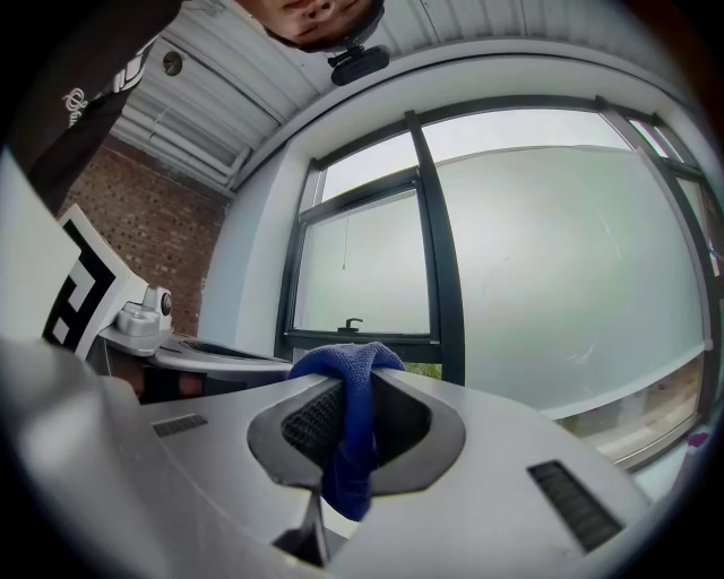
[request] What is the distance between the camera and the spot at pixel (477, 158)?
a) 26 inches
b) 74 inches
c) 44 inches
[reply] a
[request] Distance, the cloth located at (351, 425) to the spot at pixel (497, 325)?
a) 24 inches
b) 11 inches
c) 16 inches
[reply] a
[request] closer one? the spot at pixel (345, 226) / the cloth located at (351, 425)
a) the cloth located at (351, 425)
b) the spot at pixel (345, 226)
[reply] a
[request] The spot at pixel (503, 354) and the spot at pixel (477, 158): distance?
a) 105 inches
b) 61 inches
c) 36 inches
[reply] c
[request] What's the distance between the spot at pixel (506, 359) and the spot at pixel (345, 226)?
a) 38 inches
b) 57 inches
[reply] a
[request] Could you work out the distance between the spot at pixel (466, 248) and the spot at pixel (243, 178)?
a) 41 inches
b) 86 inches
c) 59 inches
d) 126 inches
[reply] b
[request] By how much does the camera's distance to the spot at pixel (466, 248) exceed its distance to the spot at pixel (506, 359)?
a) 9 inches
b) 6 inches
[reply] b
